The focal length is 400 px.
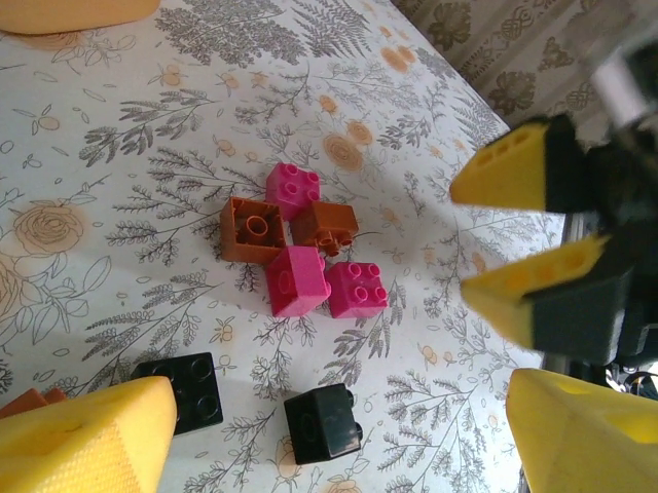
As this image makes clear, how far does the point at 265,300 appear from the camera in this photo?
234 mm

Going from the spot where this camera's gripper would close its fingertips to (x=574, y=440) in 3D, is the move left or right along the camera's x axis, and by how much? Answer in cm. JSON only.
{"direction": "right", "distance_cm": 4.0}

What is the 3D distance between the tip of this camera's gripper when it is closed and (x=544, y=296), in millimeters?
106

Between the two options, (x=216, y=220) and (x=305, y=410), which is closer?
(x=305, y=410)

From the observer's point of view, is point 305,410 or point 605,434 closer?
point 605,434

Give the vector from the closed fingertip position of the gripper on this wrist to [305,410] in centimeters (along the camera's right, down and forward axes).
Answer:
(-1.5, 4.5, 10.0)

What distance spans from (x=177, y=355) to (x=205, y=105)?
177 mm

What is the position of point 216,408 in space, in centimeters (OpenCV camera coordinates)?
(-4.9, 6.8, 16.9)

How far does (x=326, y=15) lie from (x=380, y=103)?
126 mm

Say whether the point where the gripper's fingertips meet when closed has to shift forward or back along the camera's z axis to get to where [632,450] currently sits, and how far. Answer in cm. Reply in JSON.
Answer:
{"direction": "back", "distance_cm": 3.5}

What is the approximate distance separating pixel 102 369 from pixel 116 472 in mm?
120

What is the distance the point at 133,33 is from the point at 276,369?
24.9 cm

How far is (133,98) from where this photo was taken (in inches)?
9.89

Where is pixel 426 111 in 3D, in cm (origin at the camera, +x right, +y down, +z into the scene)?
(10.9, -15.8, 46.5)

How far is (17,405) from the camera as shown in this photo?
0.129 m

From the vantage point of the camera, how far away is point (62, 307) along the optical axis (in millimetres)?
177

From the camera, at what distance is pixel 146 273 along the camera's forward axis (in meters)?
0.204

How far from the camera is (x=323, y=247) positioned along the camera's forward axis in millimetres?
262

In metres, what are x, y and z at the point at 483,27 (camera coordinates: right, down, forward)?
(0.221, -0.321, 0.579)

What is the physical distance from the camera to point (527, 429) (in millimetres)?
85

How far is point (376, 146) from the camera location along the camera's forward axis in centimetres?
37.4

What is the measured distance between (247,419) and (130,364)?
6.1 cm

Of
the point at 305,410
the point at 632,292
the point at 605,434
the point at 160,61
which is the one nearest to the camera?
the point at 605,434

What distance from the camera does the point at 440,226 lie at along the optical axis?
0.368 m

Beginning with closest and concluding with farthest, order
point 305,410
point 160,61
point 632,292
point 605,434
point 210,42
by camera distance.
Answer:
point 605,434 → point 632,292 → point 305,410 → point 160,61 → point 210,42

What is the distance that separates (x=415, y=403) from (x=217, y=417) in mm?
136

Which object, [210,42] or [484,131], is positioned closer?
[210,42]
